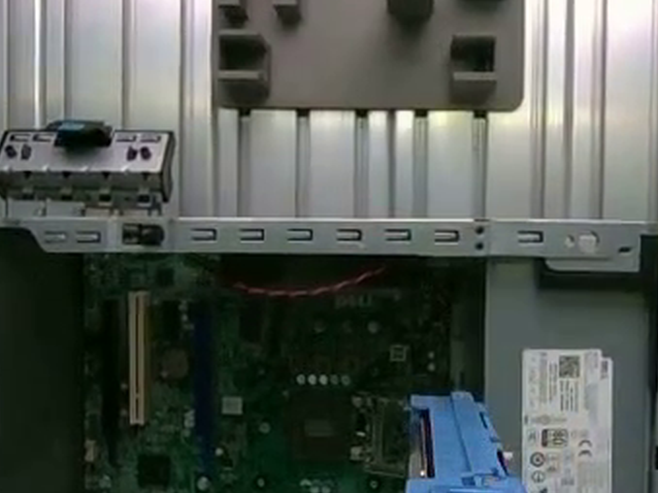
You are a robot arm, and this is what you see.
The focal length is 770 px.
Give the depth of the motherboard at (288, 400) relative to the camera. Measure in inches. Roughly 20.1in
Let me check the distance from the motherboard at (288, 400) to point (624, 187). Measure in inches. Roughly 10.5in
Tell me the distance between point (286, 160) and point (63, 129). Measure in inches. Roughly 6.6in
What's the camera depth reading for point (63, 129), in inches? Roughly 15.7in
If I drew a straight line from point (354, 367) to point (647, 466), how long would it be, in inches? Roughly 8.2in
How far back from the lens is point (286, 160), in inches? Roughly 20.9in
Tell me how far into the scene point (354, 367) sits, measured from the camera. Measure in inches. Roughly 19.8in
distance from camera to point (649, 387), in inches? Roughly 13.7in
